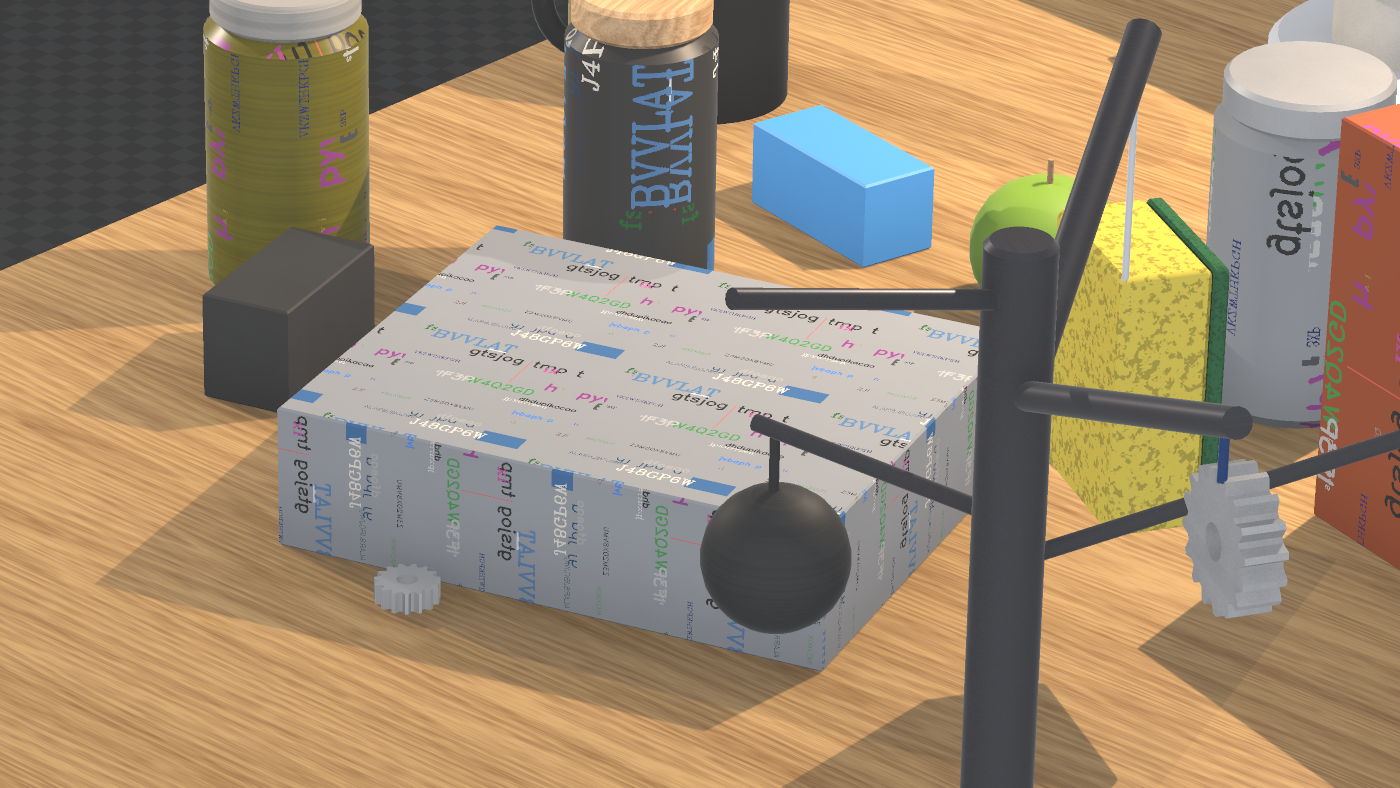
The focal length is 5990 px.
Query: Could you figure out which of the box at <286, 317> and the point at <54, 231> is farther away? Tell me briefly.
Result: The farther one is the point at <54, 231>.
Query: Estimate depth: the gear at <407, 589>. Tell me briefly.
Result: The gear at <407, 589> sits about 216 cm away.
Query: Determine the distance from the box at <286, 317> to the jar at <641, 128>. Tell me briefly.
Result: About 17 cm.
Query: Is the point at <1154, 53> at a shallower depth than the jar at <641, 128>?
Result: yes
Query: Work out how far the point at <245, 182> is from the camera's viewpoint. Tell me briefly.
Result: The point at <245, 182> sits about 235 cm away.
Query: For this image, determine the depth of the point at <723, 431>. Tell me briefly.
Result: About 217 cm.
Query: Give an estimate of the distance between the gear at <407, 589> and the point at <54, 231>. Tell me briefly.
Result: ~199 cm
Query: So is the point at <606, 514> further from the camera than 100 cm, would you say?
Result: yes
